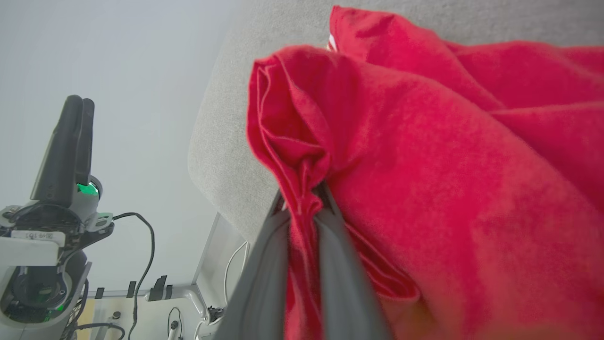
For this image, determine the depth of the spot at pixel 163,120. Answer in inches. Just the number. 24.8
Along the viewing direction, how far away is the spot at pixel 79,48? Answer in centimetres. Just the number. 47.4
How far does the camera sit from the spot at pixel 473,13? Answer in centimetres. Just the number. 11.8
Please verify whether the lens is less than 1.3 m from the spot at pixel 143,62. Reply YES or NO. YES
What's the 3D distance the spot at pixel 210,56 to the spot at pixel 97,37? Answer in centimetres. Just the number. 23.6
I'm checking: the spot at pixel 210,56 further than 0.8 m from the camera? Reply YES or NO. NO
